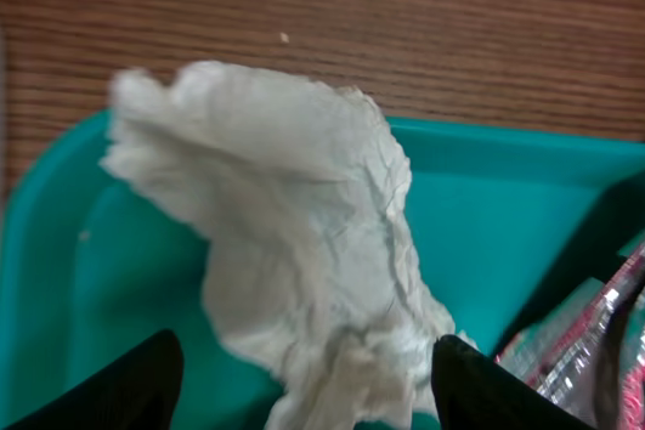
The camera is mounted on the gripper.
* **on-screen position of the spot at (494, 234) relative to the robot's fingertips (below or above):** Above.
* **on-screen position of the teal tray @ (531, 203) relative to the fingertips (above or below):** Above.
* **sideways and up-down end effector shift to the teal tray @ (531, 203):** Right: 8.2 centimetres / up: 1.2 centimetres.
